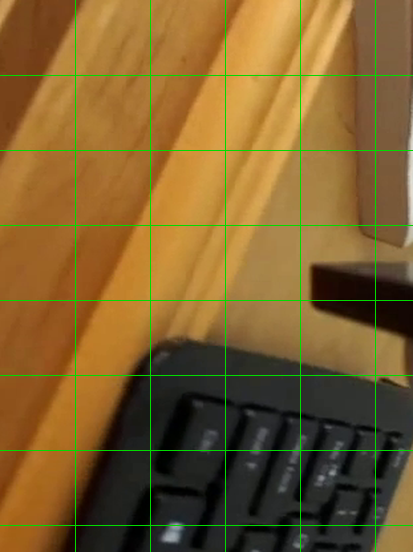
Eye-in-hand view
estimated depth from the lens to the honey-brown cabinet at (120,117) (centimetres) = 28.8
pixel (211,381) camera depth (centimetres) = 25.0
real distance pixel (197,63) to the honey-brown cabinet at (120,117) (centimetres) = 3.2
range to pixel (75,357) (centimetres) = 29.2
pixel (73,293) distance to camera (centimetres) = 29.2
